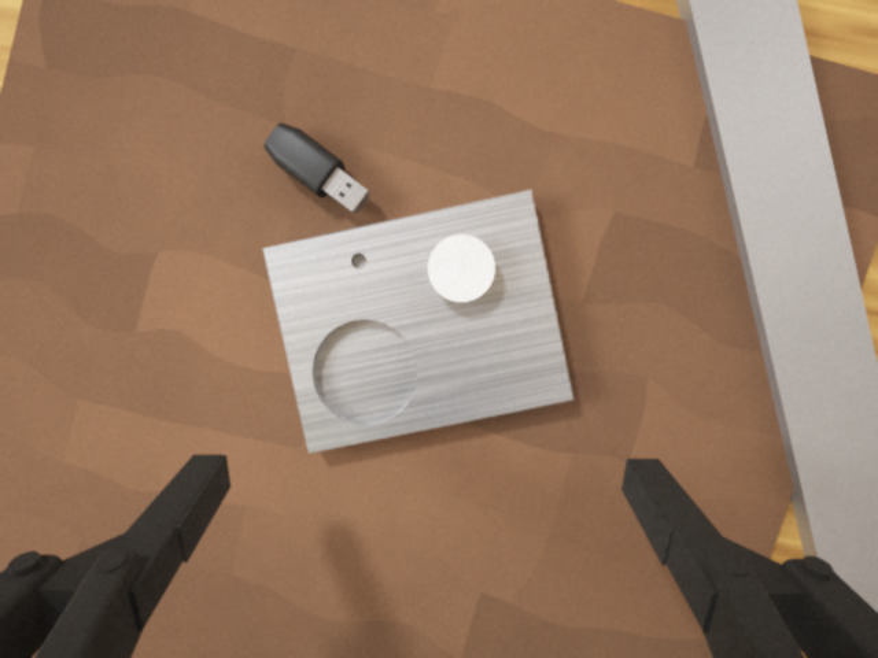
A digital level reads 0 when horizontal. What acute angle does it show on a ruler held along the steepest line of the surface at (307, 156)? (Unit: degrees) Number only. 1
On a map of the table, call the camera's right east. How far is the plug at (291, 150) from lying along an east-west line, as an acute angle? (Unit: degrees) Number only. 37
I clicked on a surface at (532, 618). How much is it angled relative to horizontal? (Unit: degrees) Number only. 0
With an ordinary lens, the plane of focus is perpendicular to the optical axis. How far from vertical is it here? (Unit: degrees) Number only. 87
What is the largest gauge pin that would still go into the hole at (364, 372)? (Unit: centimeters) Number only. 3
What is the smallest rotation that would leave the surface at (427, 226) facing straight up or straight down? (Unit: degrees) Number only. 0
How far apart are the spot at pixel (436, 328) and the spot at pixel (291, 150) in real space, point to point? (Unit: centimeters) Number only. 7
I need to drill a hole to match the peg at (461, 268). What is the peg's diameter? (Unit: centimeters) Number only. 2
